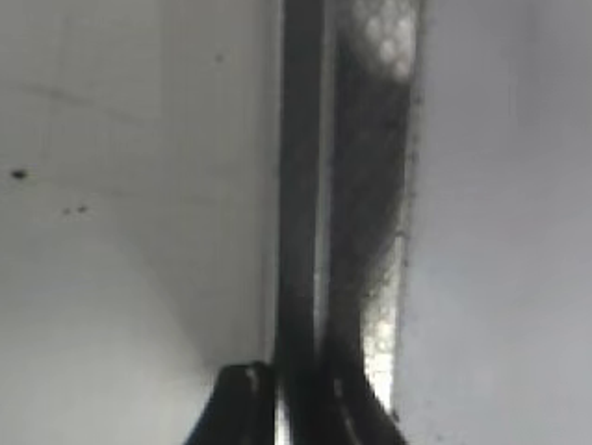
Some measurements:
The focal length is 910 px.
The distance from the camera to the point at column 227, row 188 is 12.2cm.
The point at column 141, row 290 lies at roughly 12.5cm from the camera.
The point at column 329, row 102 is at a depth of 11.6cm.
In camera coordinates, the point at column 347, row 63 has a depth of 11.4cm.
